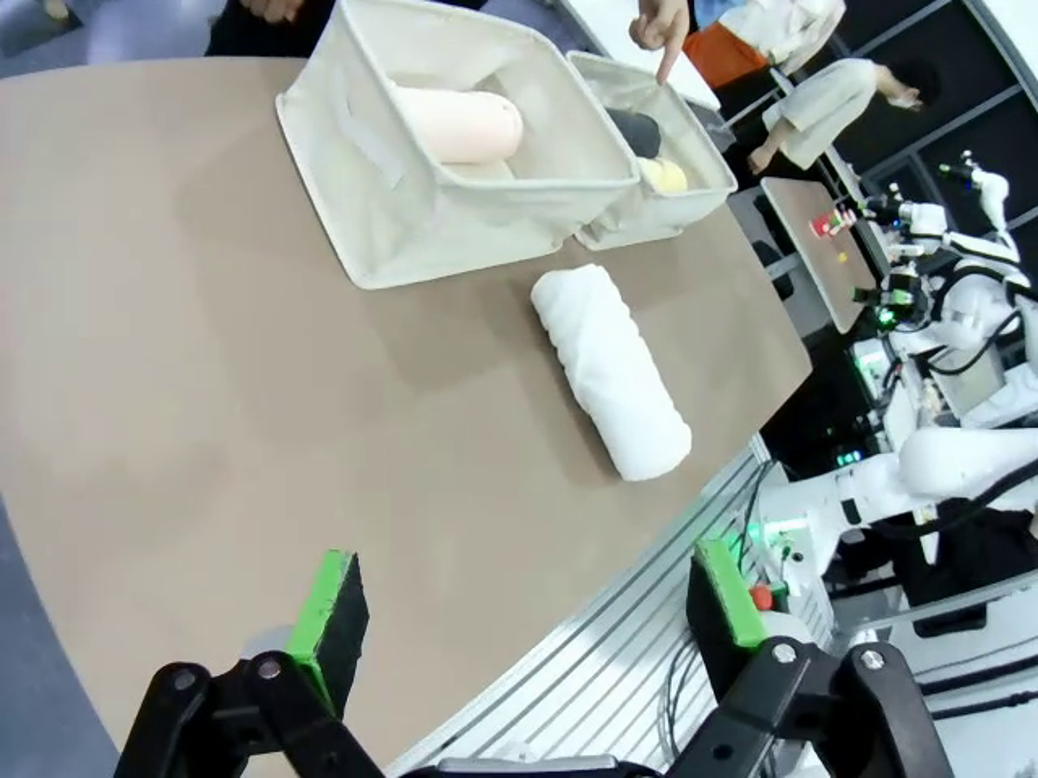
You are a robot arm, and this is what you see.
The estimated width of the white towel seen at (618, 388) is 0.080 m.
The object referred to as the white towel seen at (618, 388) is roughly 0.207 m long.
